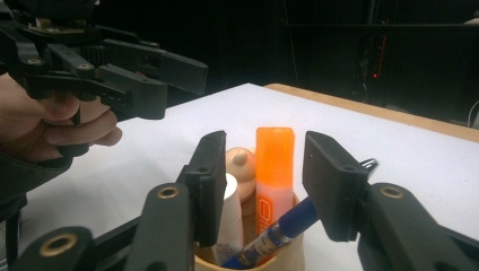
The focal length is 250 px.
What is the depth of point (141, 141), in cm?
40.0
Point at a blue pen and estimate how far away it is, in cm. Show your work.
Pixel: (296, 220)
Edges: (264, 230), (278, 248)
Apparent size = sqrt((278 - 264)^2 + (248 - 230)^2) = 23 px
True size: about 1.1 cm
Distance = focal length * true size / apparent size = 250 * 1.1 / 23 = 12.0 cm
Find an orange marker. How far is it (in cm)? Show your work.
Pixel: (275, 138)
Edges: (257, 180), (292, 180)
Apparent size = 292 - 257 = 35 px
True size: about 2.2 cm
Distance = focal length * true size / apparent size = 250 * 2.2 / 35 = 15.7 cm
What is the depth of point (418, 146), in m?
0.341
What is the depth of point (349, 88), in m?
1.524
